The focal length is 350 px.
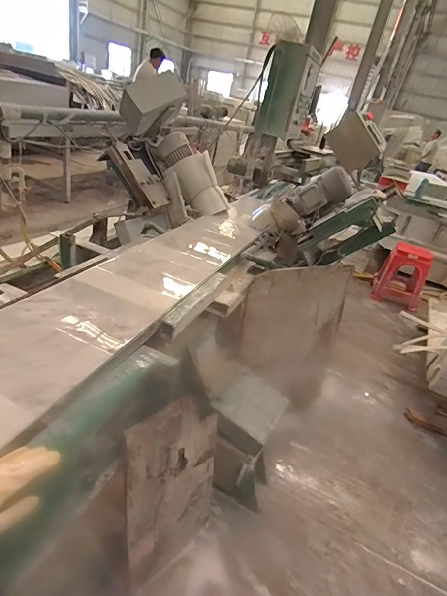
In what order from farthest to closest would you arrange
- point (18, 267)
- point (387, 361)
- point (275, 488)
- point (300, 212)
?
point (387, 361) > point (18, 267) > point (300, 212) > point (275, 488)

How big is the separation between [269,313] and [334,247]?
1.184 ft

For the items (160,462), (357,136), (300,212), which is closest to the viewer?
(160,462)

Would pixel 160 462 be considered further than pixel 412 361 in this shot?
No

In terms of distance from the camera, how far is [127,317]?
89.1 cm

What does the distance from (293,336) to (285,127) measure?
126.4 centimetres

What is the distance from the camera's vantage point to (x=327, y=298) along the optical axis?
1532mm

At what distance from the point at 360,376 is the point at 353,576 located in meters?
1.04

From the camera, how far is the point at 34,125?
209.7cm

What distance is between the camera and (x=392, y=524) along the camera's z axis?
4.267 ft

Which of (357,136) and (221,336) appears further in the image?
(221,336)

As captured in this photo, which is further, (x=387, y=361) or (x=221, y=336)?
(x=387, y=361)

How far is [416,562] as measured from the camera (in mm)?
1203

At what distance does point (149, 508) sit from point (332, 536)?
70.3 cm

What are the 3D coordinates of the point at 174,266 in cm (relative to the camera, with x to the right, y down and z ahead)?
(-16.1, -10.5, 116.3)

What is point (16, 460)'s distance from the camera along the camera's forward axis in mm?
533

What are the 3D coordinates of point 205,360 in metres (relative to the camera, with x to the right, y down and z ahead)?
(-0.066, 0.223, 1.265)

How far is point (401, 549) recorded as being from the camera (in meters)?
1.23

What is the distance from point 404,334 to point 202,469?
6.577 ft

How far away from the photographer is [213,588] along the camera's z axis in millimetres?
1054

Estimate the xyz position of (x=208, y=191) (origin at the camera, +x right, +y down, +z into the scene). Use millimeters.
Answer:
(-69, -506, 1677)

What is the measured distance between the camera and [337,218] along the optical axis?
129.4 cm

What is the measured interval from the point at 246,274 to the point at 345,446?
0.91 m
